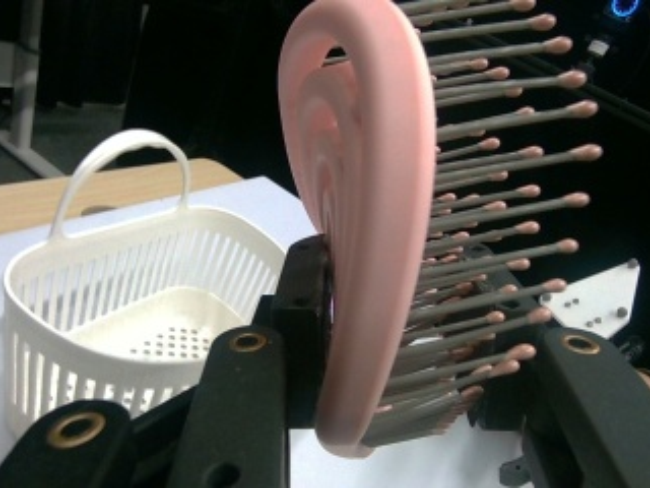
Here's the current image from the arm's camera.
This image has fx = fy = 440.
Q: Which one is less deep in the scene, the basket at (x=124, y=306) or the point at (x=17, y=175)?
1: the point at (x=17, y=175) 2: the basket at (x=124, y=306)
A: 2
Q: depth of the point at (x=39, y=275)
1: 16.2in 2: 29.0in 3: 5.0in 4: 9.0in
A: 4
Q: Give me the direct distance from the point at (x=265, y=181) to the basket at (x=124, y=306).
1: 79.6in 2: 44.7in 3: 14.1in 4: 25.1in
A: 3
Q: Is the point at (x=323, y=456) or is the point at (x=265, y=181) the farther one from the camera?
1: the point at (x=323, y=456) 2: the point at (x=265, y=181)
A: 2
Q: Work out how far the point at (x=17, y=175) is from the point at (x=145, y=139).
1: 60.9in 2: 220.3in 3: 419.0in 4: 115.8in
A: 1
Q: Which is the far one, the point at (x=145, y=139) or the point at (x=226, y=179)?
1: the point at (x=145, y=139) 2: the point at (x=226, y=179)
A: 2
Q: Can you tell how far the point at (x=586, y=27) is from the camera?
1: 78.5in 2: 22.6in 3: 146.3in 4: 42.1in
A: 4
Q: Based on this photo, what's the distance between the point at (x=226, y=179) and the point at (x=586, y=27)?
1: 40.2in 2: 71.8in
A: 1
